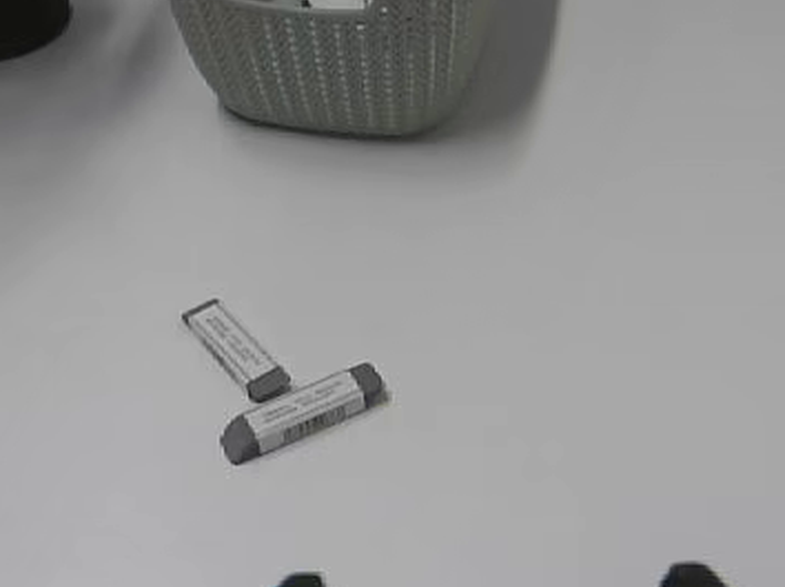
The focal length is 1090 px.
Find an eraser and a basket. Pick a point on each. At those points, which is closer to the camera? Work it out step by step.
Eraser: pixel (213, 326), depth: about 43.9 cm
Basket: pixel (382, 67), depth: about 48.7 cm
Depths: 43.9 < 48.7
Closer to the camera: eraser
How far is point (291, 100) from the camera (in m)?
0.51
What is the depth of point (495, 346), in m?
0.45
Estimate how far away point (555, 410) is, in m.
0.43
